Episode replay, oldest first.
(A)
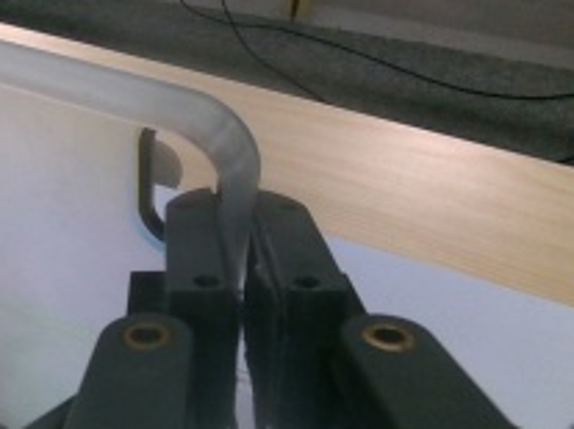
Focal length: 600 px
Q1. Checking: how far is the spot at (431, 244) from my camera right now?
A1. 29.6 centimetres

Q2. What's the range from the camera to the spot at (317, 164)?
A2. 31.6 centimetres

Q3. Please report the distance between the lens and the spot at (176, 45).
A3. 143.9 centimetres

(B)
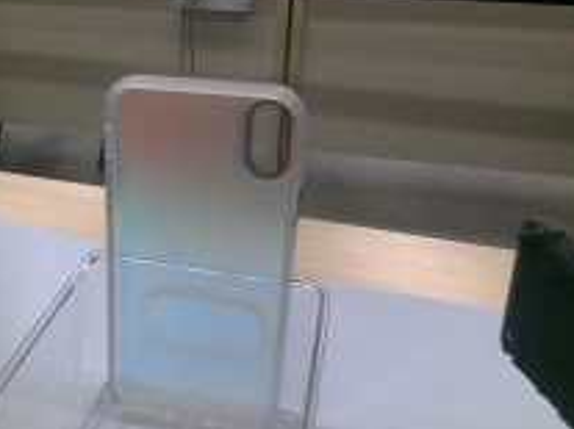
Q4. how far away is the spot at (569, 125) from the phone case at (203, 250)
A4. 140.9 centimetres

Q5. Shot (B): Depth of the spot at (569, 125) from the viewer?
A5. 147.2 centimetres

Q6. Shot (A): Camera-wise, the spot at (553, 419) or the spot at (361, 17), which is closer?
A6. The spot at (553, 419)

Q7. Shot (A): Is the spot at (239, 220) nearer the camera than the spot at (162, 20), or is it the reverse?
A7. The spot at (239, 220)

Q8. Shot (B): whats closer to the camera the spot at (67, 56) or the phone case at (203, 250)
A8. The phone case at (203, 250)

